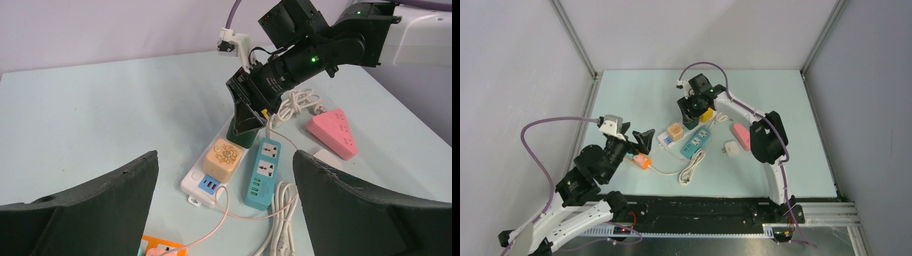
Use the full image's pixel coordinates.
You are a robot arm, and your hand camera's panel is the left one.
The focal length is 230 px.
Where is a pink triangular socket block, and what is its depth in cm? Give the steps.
Position in the image: (333, 130)
Edges: (322, 113), (338, 154)
Size in pixels = sqrt((338 - 322)^2 + (154 - 113)^2) = 44 px
True size ≈ 11.1 cm
Depth = focal length * true size / size in pixels = 230 * 11.1 / 44 = 58.0 cm
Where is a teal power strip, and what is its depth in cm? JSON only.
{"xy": [262, 170], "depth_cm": 47.9}
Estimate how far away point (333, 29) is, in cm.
29.8
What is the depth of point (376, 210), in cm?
6.6
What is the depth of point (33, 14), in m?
0.521
